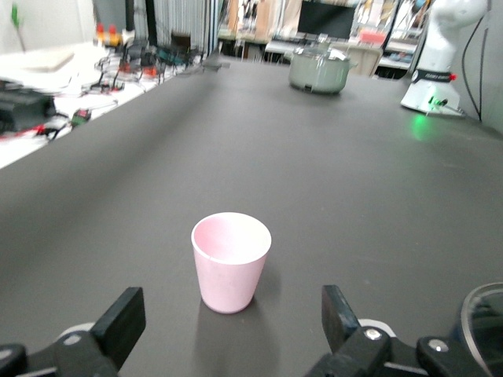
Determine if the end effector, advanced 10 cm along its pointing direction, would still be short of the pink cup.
yes
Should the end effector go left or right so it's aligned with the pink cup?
Left!
